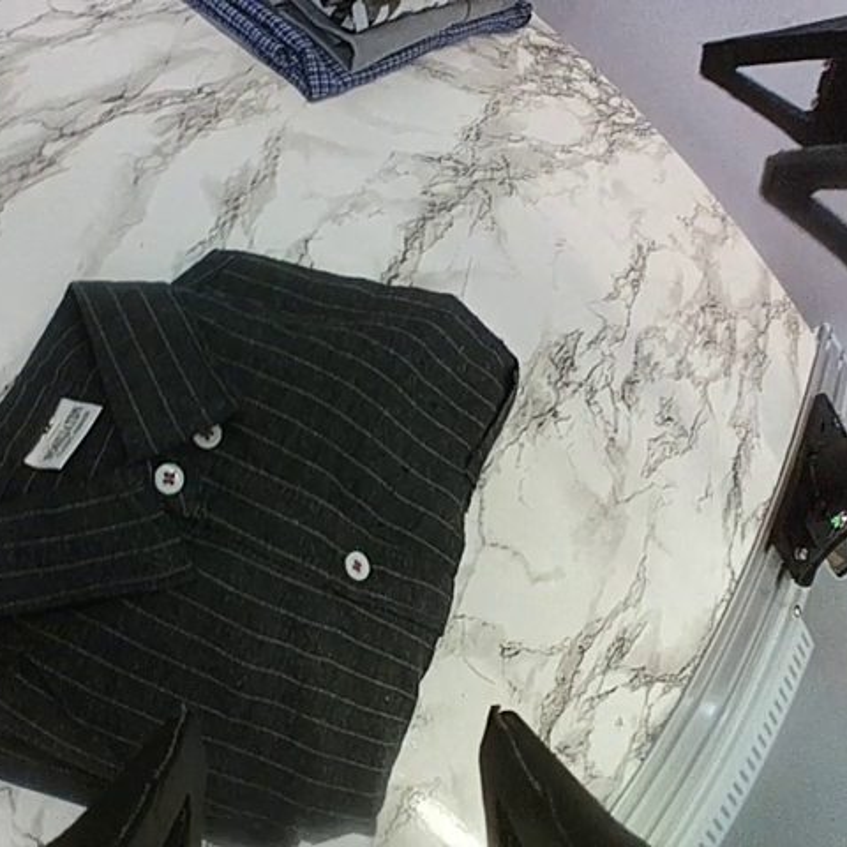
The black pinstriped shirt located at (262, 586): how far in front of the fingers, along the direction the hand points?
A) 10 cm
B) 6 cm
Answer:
A
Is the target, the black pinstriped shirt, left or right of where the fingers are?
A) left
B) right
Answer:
A
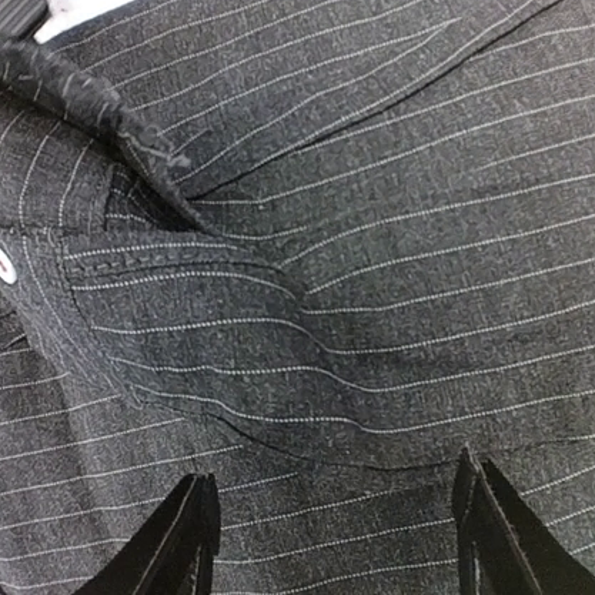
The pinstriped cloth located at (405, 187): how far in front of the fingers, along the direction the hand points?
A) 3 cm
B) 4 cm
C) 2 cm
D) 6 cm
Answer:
D
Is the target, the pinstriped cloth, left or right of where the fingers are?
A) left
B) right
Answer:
B
